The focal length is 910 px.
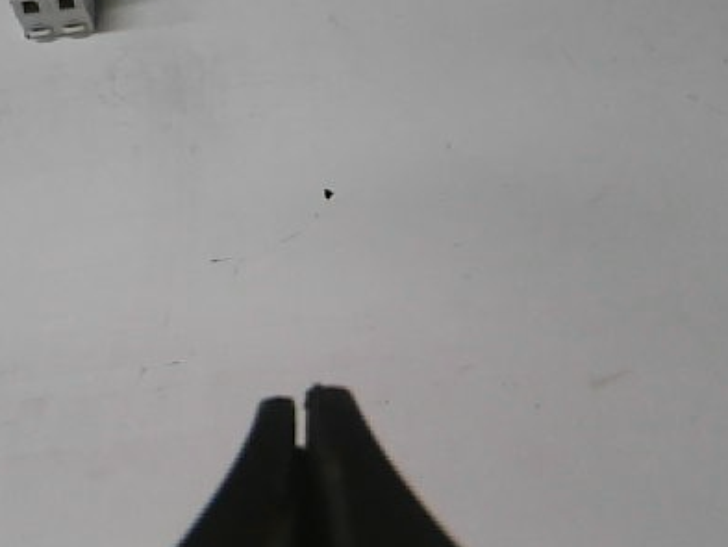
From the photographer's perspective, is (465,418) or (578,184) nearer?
(465,418)

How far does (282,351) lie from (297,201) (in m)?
0.073

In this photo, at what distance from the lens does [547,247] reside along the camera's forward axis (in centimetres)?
38.8

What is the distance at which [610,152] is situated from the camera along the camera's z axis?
0.414 meters

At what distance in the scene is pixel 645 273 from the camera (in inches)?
14.99

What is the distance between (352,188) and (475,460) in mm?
132

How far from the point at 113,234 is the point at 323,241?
0.302ft

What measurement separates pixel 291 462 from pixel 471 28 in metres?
0.393

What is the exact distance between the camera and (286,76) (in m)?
0.440

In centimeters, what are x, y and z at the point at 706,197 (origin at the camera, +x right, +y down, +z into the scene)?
(14.5, -3.3, 40.0)

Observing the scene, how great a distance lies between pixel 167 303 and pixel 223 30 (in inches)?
6.31

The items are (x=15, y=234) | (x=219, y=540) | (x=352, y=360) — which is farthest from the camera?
(x=15, y=234)

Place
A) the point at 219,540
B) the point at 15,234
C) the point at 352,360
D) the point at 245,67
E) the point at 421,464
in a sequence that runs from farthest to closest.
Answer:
1. the point at 245,67
2. the point at 15,234
3. the point at 352,360
4. the point at 421,464
5. the point at 219,540

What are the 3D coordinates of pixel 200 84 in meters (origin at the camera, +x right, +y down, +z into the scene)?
(-0.080, -0.092, 0.438)

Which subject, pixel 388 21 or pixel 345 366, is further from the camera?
pixel 388 21

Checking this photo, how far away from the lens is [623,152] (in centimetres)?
41.4

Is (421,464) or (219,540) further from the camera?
(421,464)

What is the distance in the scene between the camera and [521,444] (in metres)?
0.343

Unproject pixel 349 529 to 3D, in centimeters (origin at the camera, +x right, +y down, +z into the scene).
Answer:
(-0.1, 2.3, 8.3)

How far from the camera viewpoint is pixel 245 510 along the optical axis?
8.6 centimetres

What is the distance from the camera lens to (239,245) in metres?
0.388

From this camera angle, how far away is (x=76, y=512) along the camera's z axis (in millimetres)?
329

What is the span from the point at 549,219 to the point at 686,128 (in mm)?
82
